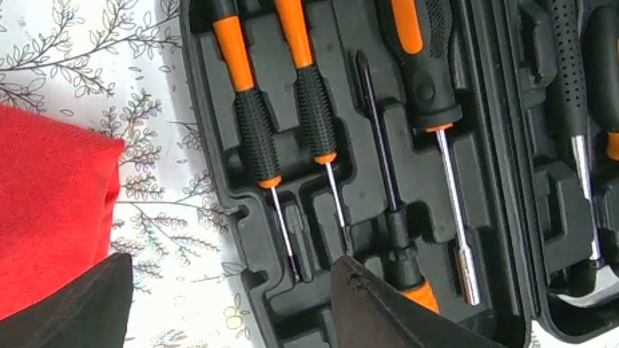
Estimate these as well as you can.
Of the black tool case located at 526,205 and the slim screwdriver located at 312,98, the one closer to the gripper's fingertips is the slim screwdriver.
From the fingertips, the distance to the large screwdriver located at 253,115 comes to 10.3cm.
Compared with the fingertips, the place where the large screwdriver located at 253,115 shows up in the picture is higher.
